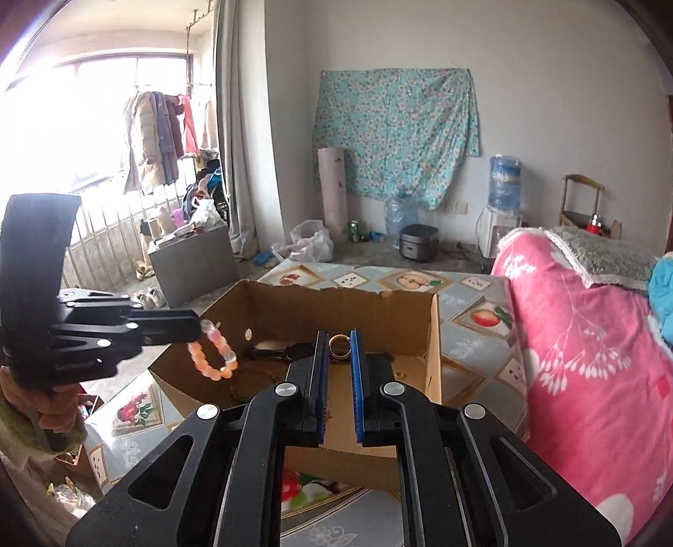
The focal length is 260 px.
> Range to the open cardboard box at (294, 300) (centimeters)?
37.6 cm
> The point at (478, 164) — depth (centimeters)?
163.5 cm
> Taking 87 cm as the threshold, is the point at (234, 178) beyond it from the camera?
yep
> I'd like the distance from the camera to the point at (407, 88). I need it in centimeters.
153.7 cm
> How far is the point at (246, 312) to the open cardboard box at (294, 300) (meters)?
0.092 m
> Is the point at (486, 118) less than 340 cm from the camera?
yep
